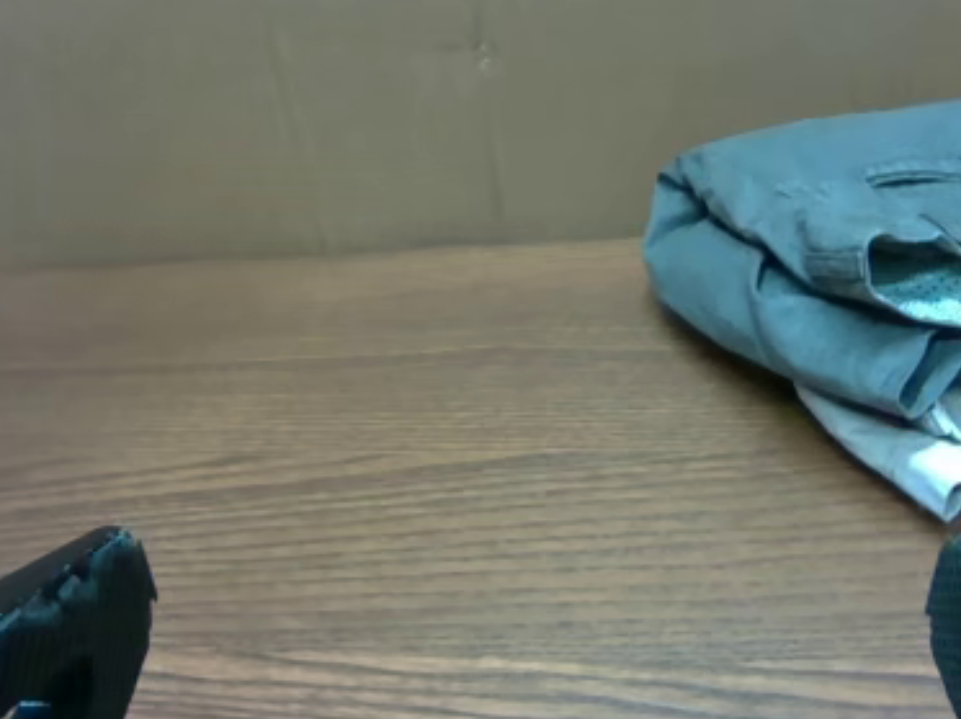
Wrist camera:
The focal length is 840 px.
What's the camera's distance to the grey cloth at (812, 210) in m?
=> approx. 0.407 m
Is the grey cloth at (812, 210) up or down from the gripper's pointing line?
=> down
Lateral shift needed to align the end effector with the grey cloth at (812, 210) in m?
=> right: 0.131 m
